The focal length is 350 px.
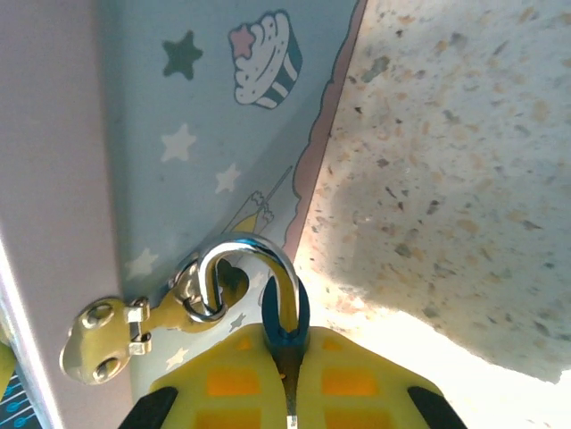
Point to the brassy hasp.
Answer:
[107, 344]

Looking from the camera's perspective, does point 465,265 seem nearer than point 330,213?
Yes

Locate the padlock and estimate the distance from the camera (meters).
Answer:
(285, 314), 0.083 meters

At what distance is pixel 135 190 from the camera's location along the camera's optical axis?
0.06m

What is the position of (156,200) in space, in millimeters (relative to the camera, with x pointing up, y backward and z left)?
(3, -68, 25)

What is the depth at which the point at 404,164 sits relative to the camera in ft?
0.27

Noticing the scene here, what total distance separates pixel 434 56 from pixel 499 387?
0.255 feet

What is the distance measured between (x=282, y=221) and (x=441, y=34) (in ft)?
0.20

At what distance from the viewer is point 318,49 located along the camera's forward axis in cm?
7.6

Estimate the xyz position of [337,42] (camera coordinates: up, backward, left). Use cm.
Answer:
(3.9, -7.8, -1.1)

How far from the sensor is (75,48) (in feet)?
0.15

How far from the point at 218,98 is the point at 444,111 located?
0.05 metres

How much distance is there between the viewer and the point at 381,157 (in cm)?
8.6

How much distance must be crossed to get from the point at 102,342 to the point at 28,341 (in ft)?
0.04

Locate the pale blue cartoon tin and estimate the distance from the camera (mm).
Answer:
[178,133], 64 mm

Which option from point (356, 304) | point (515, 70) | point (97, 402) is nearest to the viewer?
point (515, 70)

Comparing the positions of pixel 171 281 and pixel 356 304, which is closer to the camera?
pixel 171 281

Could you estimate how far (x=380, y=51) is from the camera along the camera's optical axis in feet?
0.26

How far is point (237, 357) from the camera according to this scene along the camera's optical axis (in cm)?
7.5

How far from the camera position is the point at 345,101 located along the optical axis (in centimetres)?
8.7
